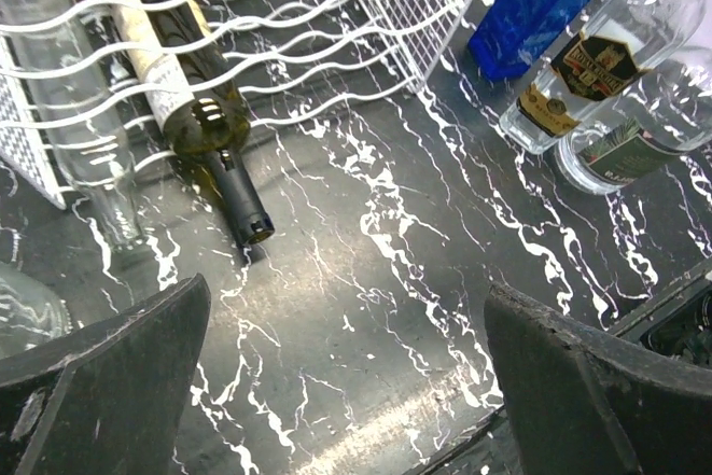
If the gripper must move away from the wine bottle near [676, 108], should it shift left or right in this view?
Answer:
Left.
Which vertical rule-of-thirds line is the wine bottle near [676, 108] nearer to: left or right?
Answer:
Right.
